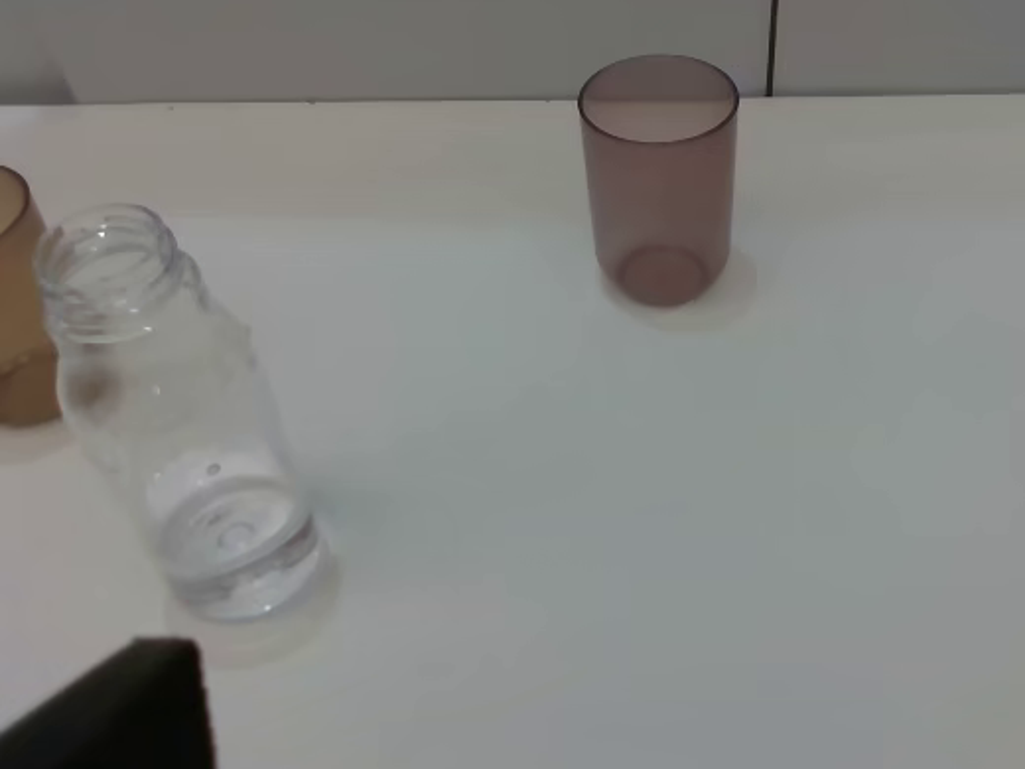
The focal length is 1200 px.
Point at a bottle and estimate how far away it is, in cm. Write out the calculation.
Location: (174, 417)
Edge pixels: (84, 448), (267, 381)
Apparent size = √((267 - 84)² + (448 - 381)²) = 195 px
Real size ≈ 6.1 cm
Depth = focal length × real size / apparent size = 1200 × 6.1 / 195 = 37.5 cm
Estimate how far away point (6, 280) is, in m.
0.468
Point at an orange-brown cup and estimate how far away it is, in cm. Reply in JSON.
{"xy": [22, 312], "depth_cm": 48.1}
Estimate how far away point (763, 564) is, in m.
0.454
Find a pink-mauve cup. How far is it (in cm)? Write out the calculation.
Location: (659, 180)
Edge pixels: (659, 56), (659, 306)
Apparent size = 306 - 56 = 250 px
Real size ≈ 11.1 cm
Depth = focal length × real size / apparent size = 1200 × 11.1 / 250 = 53.3 cm
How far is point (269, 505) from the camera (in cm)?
42.8
